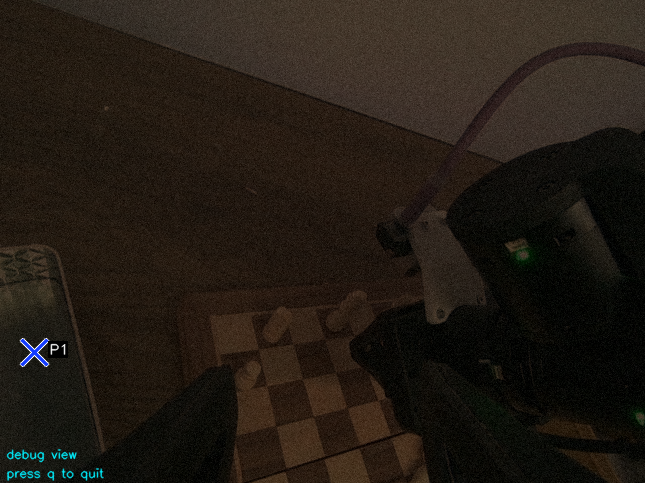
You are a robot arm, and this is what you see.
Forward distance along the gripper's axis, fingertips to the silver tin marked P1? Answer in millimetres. 141 mm
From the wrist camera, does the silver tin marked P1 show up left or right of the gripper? left
